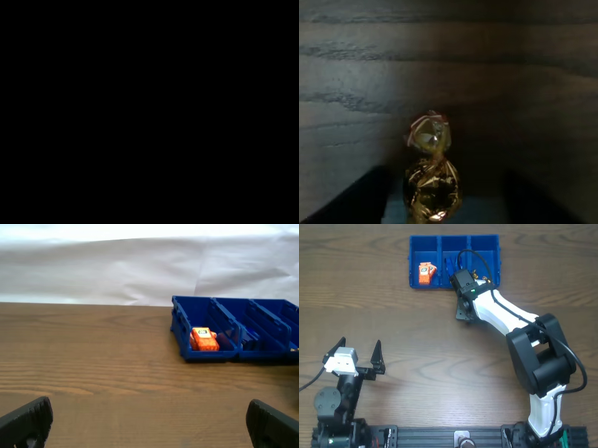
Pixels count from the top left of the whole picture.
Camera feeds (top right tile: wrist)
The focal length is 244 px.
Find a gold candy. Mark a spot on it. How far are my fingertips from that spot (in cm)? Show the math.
Where the fingertips would meet: at (448, 167), depth ≈ 9.9 cm
Gold candy: at (432, 179), depth ≈ 8.6 cm
Ahead = object depth - fingertip depth = 8.6 - 9.9 = -1.3 cm
Right of the fingertips ≈ -0.6 cm
Down from the fingertips ≈ 0.0 cm
Distance = sqrt(ahead^2 + right^2 + down^2) = sqrt((-1.3)^2 + (-0.6)^2 + 0.0^2) = 1.4 cm
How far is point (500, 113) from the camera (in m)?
0.096
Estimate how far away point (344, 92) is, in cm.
9.4
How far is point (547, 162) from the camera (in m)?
0.100
